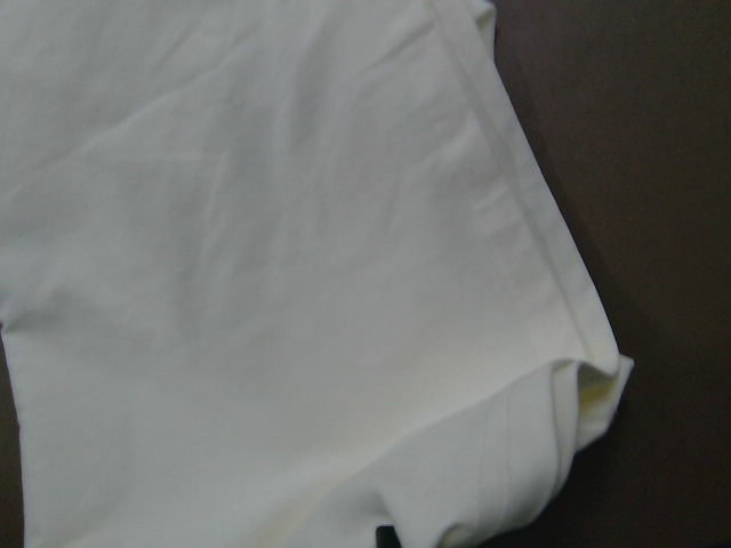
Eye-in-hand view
Next, the distance between the spot at pixel (658, 239) and the spot at pixel (675, 46).
Options: 46 mm | 80 mm
80 mm
Depth estimate for the spot at pixel (658, 239), please.
Options: 439 mm | 225 mm | 859 mm | 1680 mm
225 mm
quick q: the spot at pixel (651, 381) under 600 mm from the cam?
Options: No | Yes
Yes
Between the spot at pixel (102, 345) and the spot at pixel (691, 207), how far is it?
Options: 205 mm | 457 mm | 137 mm | 306 mm
306 mm
